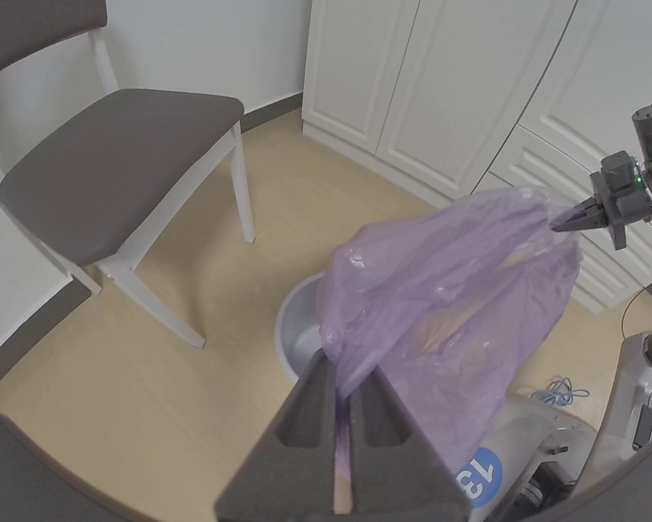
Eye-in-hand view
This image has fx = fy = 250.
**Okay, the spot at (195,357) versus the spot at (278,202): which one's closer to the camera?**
It's the spot at (195,357).

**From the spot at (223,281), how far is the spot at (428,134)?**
80.2 cm

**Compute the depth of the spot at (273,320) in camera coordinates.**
Maybe 64.9 cm.

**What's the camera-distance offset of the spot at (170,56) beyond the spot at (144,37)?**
The spot at (170,56) sits 10.6 cm further back.

